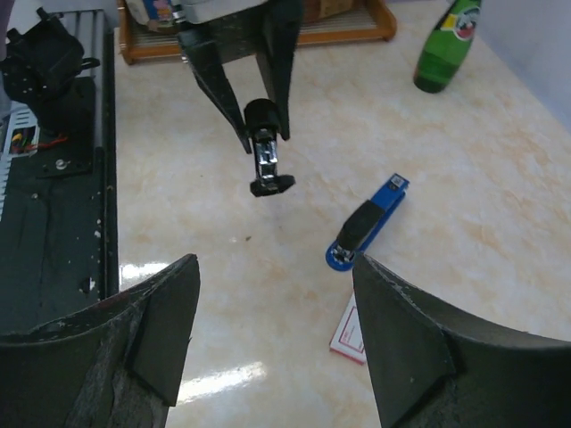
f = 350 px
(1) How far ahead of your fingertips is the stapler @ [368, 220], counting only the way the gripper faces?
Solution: Still 16.1 cm.
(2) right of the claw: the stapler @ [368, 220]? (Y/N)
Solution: Y
